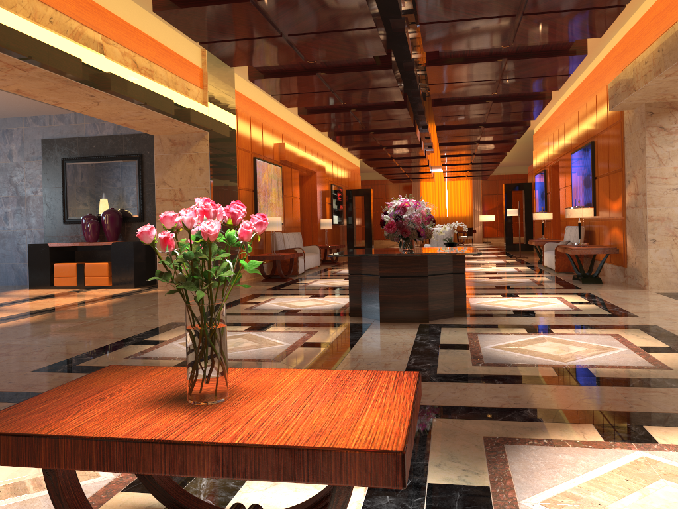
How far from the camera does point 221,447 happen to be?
137 centimetres

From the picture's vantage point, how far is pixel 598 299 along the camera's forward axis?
7.75 metres

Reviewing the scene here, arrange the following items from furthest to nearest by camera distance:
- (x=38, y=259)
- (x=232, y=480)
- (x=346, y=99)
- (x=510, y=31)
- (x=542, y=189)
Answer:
(x=542, y=189), (x=38, y=259), (x=346, y=99), (x=510, y=31), (x=232, y=480)

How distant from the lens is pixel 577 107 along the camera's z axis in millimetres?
12911

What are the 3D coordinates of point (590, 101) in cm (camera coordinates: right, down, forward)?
(499, -258, 1165)

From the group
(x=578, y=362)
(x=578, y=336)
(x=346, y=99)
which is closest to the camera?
(x=578, y=362)

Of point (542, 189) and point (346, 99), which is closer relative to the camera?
point (346, 99)

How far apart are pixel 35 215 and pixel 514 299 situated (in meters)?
9.62

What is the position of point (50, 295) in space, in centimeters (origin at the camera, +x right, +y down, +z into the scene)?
(-485, 109, 987)

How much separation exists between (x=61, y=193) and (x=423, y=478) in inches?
447

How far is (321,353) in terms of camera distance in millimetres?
4820

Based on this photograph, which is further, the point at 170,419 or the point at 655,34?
the point at 655,34

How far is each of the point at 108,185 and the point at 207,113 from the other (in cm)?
300

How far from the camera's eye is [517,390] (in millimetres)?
3627

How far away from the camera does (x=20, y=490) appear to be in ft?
7.78

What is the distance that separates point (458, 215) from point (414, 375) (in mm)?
31841

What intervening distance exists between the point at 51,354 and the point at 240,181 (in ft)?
23.0

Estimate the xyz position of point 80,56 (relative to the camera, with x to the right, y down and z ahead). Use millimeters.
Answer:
(-2931, -1974, 6650)

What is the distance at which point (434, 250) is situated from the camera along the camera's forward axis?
6701mm

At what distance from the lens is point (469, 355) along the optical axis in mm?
4612

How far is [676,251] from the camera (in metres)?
8.51

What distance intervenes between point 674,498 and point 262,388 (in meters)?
1.60

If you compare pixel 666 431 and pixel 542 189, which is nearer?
pixel 666 431
